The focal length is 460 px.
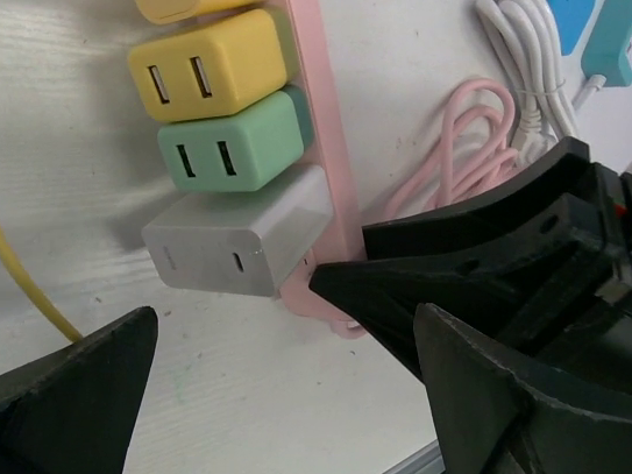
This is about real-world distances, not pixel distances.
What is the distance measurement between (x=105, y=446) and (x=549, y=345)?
14.4 cm

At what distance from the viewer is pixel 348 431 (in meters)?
0.329

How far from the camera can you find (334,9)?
230 mm

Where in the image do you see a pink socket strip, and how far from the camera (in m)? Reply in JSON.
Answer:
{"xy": [310, 93], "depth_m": 0.171}

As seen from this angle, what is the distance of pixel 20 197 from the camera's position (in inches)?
6.47

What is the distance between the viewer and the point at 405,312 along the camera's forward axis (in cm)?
20.0

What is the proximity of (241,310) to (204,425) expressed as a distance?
0.220ft

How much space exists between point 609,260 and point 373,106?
0.160 metres

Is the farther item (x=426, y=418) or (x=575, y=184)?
(x=426, y=418)

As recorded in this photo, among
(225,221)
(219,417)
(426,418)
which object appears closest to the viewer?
(225,221)

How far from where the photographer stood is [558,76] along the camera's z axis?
31.5 cm

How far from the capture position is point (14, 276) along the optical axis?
170 mm

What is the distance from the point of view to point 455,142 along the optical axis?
0.322m

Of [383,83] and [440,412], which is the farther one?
[383,83]

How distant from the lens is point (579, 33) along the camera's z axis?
362 millimetres

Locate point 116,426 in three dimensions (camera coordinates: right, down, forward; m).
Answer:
(-0.051, 0.049, 0.115)

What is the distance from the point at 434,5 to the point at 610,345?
0.705 ft

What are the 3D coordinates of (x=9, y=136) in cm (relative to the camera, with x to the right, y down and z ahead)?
(-10.8, -3.5, 15.8)
